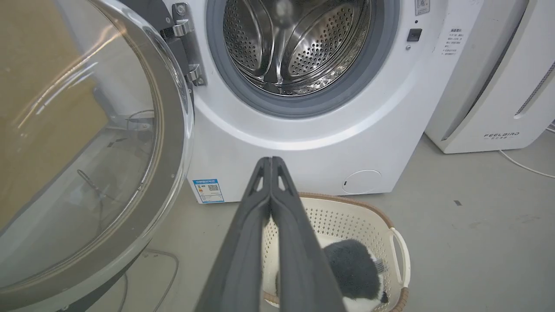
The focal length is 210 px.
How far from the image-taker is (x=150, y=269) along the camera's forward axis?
554 millimetres

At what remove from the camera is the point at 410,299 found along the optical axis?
46.9 cm

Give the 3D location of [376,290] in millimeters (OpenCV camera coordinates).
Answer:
(192, 265, 388)

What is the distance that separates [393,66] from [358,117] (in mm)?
125

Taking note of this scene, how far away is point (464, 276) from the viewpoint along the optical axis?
19.45 inches

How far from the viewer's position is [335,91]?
46.5 cm

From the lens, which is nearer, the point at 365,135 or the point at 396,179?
the point at 365,135

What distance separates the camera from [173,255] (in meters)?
0.580

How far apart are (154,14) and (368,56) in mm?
377

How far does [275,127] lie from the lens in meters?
0.501

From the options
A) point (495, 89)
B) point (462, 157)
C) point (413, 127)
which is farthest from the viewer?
point (462, 157)

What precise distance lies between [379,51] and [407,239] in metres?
0.504

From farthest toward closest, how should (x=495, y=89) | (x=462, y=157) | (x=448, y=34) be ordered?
(x=462, y=157)
(x=495, y=89)
(x=448, y=34)

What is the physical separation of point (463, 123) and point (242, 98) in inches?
30.54

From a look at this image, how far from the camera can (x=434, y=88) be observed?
1.402ft

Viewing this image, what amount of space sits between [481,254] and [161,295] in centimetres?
83.6

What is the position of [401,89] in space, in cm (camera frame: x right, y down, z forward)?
(27.1, -12.9, 44.3)

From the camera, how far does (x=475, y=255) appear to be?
1.737ft

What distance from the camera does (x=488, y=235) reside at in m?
0.565

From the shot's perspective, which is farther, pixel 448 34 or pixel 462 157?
pixel 462 157

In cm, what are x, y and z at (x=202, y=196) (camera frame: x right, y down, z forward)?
(-21.8, 14.0, 63.8)

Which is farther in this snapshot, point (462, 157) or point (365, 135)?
point (462, 157)

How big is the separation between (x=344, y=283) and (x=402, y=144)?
0.355 metres
